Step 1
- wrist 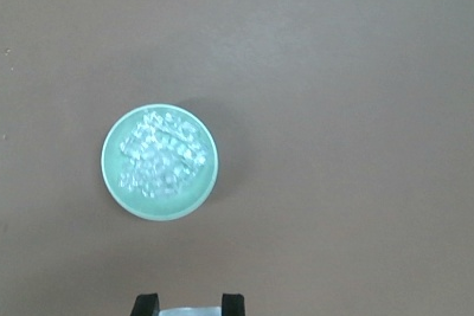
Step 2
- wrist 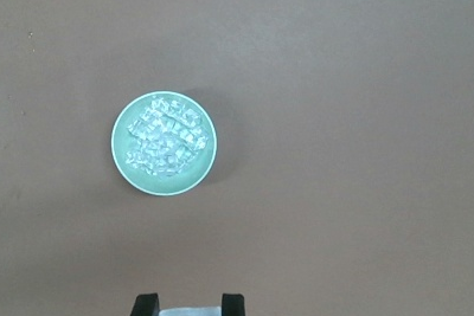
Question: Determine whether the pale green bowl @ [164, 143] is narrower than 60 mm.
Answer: no

